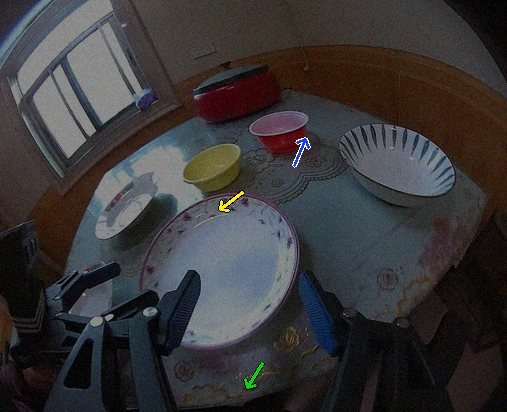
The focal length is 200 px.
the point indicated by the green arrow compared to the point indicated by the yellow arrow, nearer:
point indicated by the green arrow
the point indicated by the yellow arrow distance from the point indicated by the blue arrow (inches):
9.6
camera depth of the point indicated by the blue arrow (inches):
14.7
